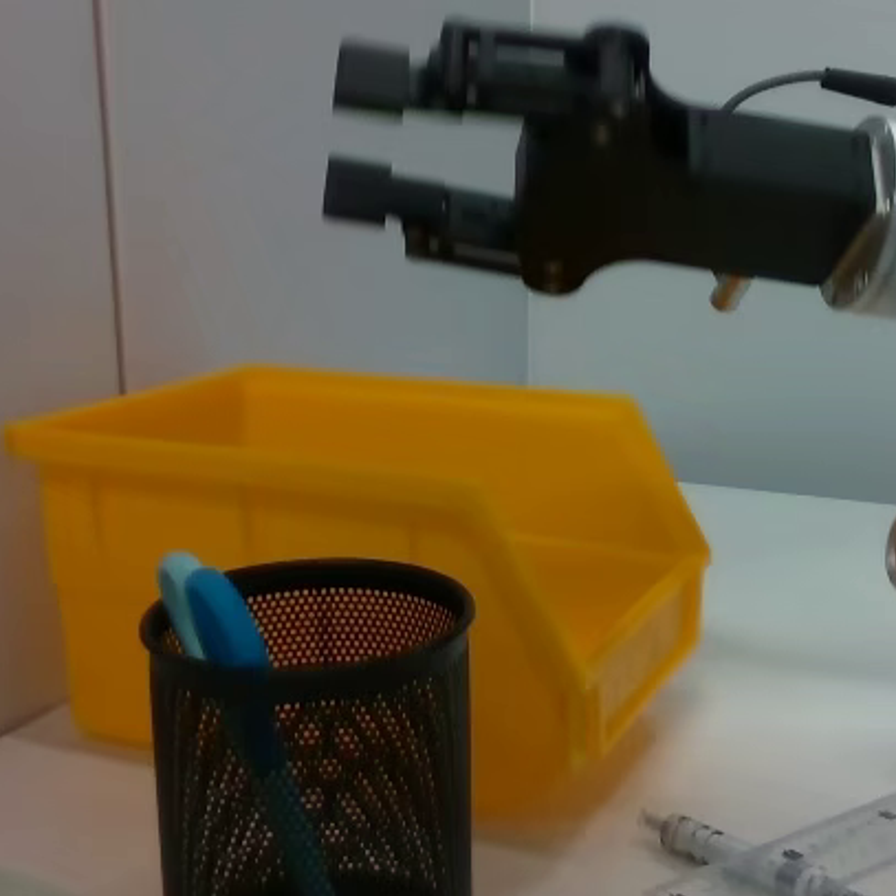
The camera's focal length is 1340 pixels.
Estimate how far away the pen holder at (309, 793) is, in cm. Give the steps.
Real size ≈ 7.6 cm
Edge pixels: (155, 761), (470, 765)
Size in pixels = √((470 − 155)² + (765 − 761)²) = 315 px
Depth = focal length × real size ÷ size in pixels = 1340 × 7.6 ÷ 315 = 32.3 cm
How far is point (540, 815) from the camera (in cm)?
44.8
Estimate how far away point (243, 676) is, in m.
0.300
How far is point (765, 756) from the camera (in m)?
0.492
